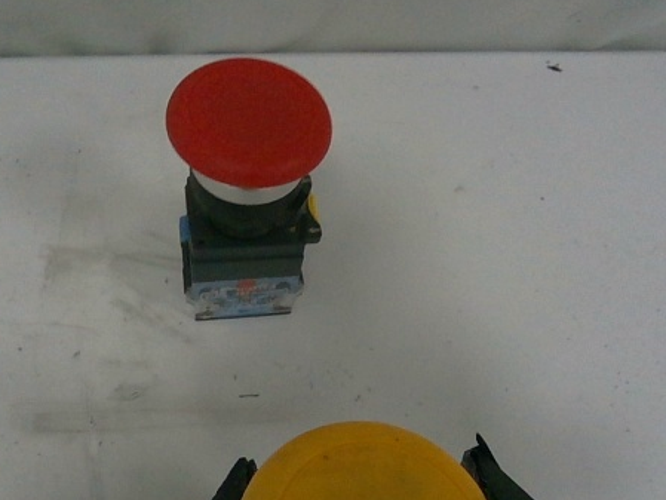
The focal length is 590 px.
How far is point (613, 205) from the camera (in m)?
0.238
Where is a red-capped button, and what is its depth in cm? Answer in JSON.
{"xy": [248, 120], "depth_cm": 13.3}
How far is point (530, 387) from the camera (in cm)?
19.8
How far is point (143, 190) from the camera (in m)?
0.214
